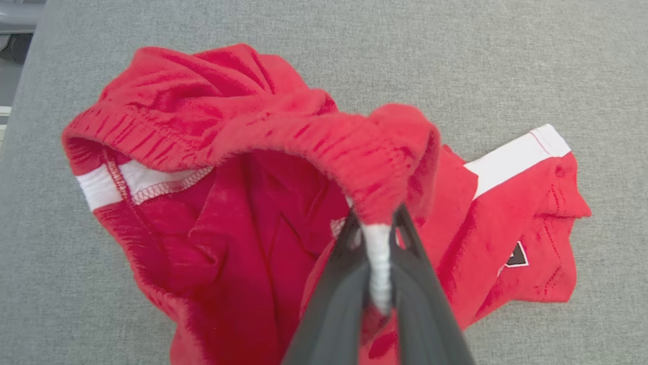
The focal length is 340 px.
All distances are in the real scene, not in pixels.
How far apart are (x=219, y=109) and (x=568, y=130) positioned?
240 millimetres

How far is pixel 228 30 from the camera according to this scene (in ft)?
0.847

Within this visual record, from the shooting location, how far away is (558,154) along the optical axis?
210 mm

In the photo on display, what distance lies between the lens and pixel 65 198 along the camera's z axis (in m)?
0.226

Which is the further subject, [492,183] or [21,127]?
[21,127]

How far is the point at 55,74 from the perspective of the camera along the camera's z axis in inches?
10.23

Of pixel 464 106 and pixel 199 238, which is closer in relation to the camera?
pixel 199 238

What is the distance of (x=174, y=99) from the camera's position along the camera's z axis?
0.188 metres

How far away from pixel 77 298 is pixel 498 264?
0.804ft

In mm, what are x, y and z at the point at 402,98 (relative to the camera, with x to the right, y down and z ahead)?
(56, -60, 238)

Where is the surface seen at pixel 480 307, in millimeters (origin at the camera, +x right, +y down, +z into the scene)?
(92, 73, 187)

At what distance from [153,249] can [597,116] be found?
0.317 m

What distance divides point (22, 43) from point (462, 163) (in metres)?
0.768

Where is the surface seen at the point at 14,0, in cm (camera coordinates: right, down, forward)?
(-52.8, -31.1, 61.6)

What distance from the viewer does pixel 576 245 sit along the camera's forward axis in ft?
0.682

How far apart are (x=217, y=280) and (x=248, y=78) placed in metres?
0.121

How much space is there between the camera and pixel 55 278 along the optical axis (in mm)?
212

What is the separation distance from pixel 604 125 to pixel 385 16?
0.190 meters

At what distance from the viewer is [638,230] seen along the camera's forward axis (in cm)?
21.2

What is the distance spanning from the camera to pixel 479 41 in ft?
0.836
